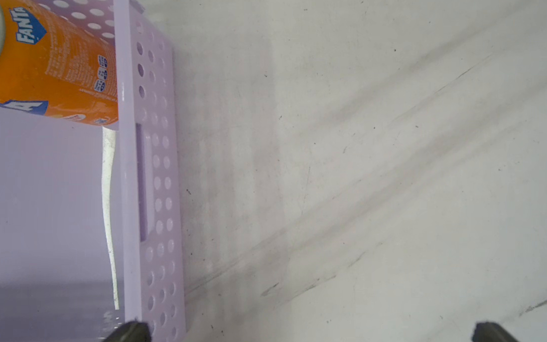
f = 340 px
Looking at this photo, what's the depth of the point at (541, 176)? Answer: ~9.0 inches
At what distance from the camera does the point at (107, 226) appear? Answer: ~12.1 inches
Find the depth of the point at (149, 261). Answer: ~9.3 inches
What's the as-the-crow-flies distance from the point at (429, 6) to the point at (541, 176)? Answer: ~5.9 inches
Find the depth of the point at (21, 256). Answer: ~12.8 inches
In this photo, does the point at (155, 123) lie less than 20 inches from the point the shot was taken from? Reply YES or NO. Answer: YES
